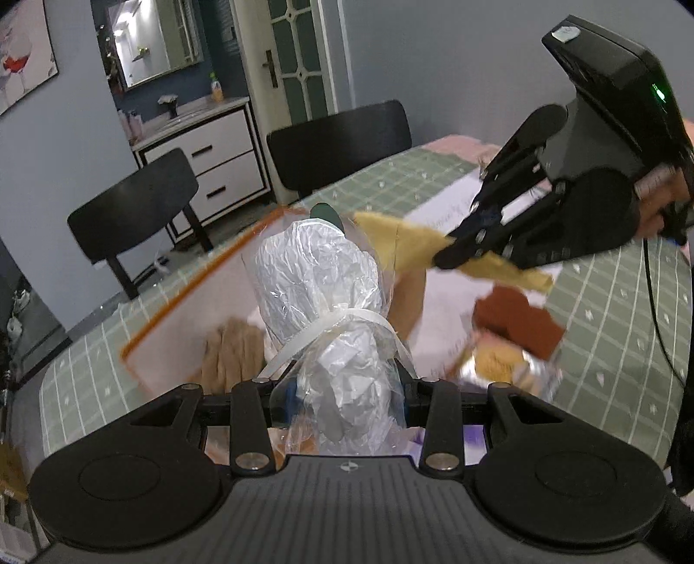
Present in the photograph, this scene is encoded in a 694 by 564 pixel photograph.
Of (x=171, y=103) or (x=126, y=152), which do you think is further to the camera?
(x=171, y=103)

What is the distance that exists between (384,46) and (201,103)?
1621 mm

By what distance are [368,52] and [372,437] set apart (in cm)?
125.6

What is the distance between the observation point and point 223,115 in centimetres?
166.5

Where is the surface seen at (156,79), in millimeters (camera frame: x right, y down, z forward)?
(-1298, -1414, 1552)

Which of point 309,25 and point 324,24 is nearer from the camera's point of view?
point 324,24

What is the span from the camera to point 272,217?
0.42m

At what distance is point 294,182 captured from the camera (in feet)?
2.50

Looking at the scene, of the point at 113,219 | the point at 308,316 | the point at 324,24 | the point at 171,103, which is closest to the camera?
the point at 308,316

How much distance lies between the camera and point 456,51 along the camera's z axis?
0.73 metres

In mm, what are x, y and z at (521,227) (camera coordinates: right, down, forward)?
(101, -36, 169)

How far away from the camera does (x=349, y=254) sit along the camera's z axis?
13.6 centimetres

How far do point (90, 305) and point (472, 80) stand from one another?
2.18 meters

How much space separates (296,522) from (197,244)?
2.20 m

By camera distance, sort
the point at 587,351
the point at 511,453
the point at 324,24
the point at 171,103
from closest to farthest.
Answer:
1. the point at 511,453
2. the point at 587,351
3. the point at 324,24
4. the point at 171,103

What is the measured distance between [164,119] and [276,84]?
86.4 cm

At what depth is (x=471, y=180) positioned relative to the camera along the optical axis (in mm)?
671

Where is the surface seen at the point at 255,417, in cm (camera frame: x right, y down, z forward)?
(-2.5, 3.4, 7.8)

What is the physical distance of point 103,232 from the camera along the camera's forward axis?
700 mm

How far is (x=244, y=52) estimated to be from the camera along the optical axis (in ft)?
4.69

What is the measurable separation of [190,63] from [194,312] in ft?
7.37

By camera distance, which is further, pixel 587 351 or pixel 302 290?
pixel 587 351

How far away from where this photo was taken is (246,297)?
42.8 cm
